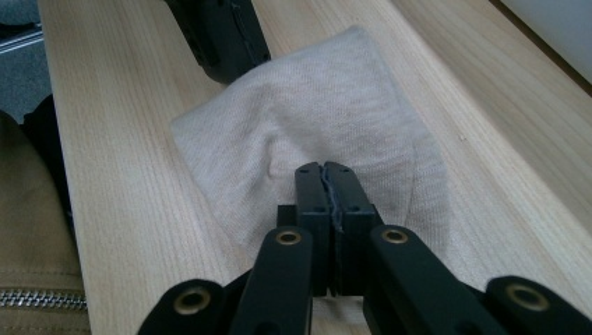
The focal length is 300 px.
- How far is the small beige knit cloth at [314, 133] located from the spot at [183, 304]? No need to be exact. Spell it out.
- Fifty-nine millimetres
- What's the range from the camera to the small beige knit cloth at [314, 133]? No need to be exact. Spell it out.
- Ninety-two millimetres
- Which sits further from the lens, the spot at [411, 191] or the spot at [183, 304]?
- The spot at [411, 191]
